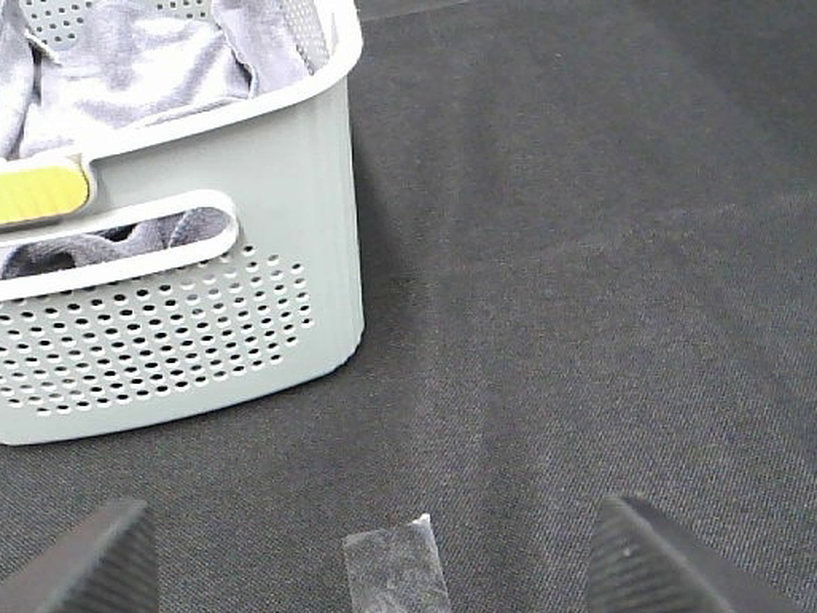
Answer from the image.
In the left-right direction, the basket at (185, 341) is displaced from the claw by 88 millimeters left.
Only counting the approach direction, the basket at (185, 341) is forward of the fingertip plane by 266 millimeters.
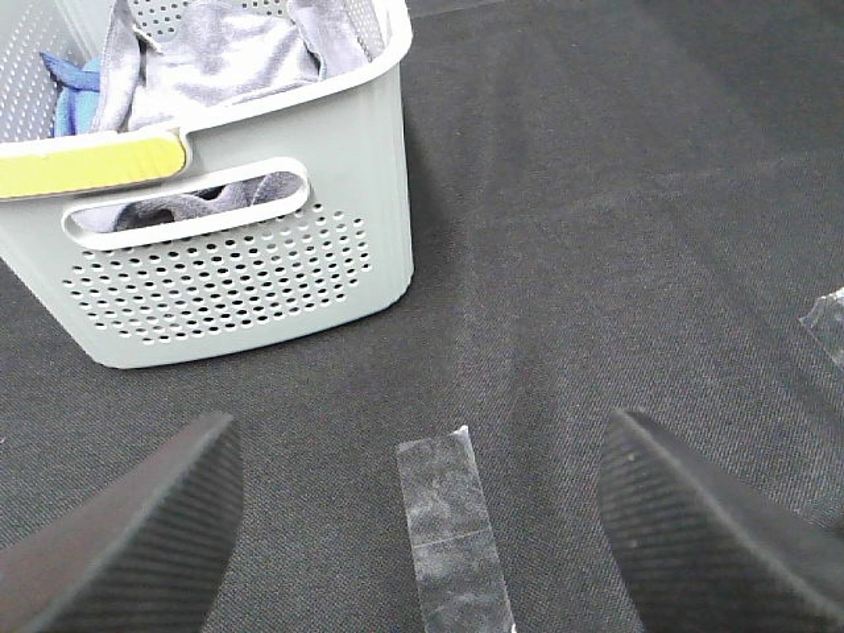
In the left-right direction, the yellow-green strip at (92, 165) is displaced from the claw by 142 millimeters left.
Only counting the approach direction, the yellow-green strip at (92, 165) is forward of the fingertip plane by 193 millimeters.
